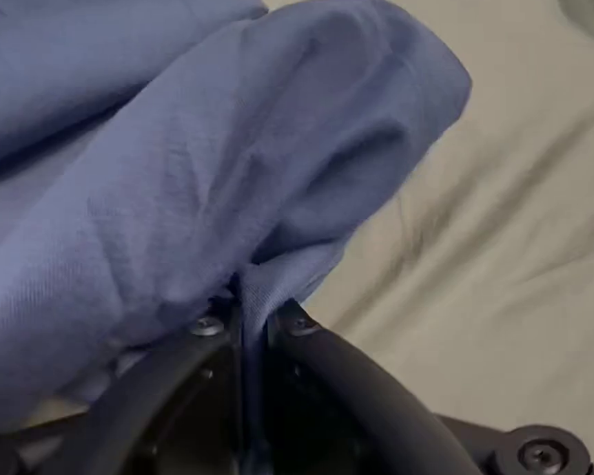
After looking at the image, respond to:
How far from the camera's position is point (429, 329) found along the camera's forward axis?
12.9 cm

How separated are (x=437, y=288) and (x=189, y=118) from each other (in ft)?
0.327

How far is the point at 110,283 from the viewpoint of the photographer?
9.0cm

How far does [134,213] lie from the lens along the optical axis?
9.2 centimetres

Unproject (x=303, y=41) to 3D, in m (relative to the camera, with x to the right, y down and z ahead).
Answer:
(0.003, -0.055, 0.102)

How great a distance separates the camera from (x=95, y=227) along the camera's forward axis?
8.8 cm

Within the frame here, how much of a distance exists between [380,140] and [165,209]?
6.6 centimetres

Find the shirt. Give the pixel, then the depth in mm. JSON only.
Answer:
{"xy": [29, 140], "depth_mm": 116}

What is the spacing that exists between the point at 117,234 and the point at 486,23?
0.213 meters

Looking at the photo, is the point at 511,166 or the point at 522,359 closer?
the point at 522,359

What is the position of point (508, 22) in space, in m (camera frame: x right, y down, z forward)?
(0.130, -0.117, 0.186)

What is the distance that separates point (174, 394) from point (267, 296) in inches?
1.66

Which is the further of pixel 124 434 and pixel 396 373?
pixel 396 373

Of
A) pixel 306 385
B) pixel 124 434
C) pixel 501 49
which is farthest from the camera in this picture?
pixel 501 49

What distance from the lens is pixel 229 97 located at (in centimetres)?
9.8

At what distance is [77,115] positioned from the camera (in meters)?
0.120

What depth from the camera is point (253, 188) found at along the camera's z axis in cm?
10.5

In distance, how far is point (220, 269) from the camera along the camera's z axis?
4.11 inches
